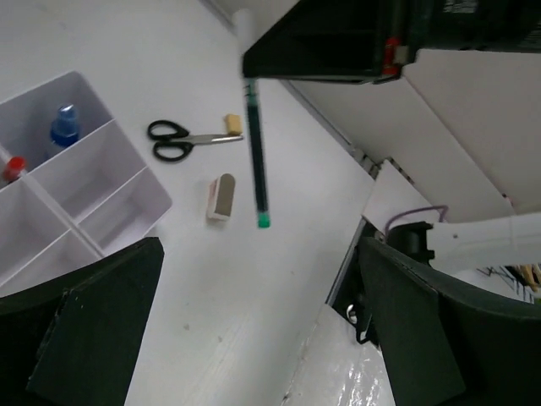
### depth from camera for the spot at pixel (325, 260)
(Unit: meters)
0.550 m

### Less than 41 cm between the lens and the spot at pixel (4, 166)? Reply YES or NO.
YES

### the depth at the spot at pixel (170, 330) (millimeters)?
383 mm

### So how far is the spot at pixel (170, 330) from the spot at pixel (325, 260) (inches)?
10.7 in

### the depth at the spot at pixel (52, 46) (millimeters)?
430 mm

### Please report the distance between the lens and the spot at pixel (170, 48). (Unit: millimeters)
536 mm

